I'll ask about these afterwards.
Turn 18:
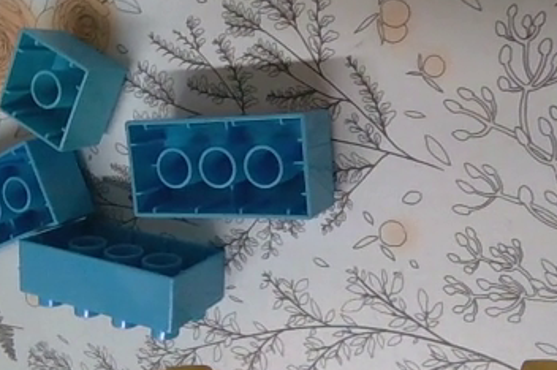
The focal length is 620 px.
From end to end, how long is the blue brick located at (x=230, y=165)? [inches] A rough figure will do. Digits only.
3
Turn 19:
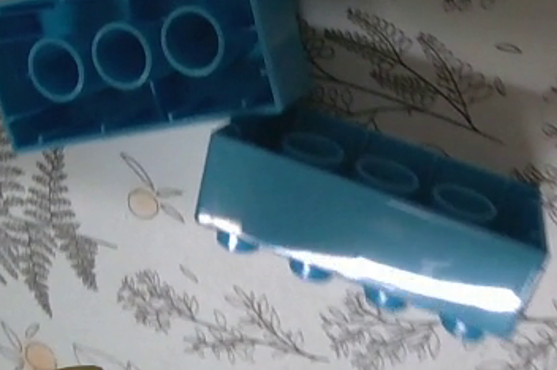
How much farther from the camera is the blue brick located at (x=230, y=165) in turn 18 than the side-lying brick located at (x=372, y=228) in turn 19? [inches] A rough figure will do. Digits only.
3
